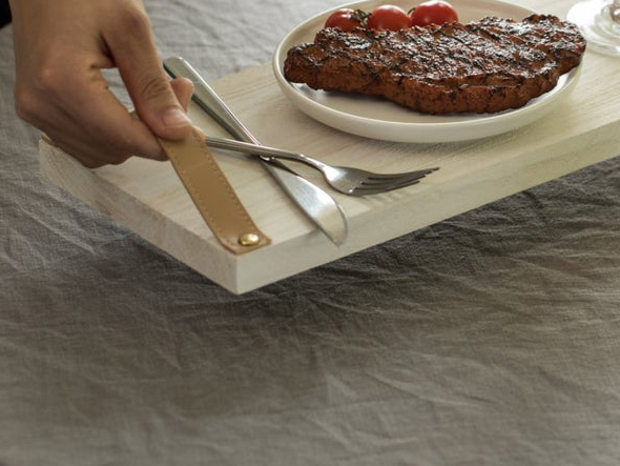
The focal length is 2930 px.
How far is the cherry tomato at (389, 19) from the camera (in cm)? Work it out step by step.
Opposite edges: (366, 19), (411, 19)
True size ≈ 2.2 cm
Apparent size = 411 - 366 = 45 px
Depth = focal length · true size / apparent size = 2930 · 2.2 / 45 = 143.2 cm
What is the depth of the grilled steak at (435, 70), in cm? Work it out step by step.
Opposite edges: (283, 69), (581, 63)
True size ≈ 14.3 cm
Apparent size = √((581 - 283)² + (69 - 63)²) = 298 px
Depth = focal length · true size / apparent size = 2930 · 14.3 / 298 = 140.6 cm
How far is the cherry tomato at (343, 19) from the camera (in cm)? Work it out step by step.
Opposite edges: (326, 17), (366, 23)
True size ≈ 2.0 cm
Apparent size = √((366 - 326)² + (23 - 17)²) = 40 px
Depth = focal length · true size / apparent size = 2930 · 2.0 / 40 = 146.5 cm
